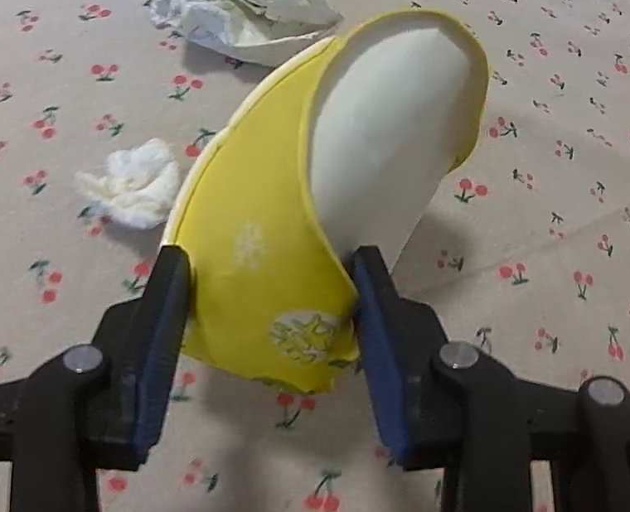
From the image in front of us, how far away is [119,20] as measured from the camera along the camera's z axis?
24.1 cm

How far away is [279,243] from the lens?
0.10 metres

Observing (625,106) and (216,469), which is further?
(625,106)

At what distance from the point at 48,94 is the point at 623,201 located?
0.32 metres

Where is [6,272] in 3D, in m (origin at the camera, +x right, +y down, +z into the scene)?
(-0.124, 0.013, 0.182)

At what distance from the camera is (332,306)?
0.10 metres

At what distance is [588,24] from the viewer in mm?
322

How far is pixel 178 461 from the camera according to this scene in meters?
0.17

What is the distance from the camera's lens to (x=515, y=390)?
3.01 inches

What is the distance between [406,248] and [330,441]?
0.09m

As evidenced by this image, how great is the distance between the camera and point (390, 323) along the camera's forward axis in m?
0.09

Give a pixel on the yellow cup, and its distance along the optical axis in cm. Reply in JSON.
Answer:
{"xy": [289, 210], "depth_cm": 9.3}

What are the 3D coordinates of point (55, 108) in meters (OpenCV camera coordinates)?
(-0.124, -0.067, 0.214)

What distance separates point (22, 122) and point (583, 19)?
0.39 meters

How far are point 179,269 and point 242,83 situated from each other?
160 mm

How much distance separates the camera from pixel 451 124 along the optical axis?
0.12 meters

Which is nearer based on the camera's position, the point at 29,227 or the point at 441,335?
the point at 441,335

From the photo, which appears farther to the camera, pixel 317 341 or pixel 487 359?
pixel 317 341
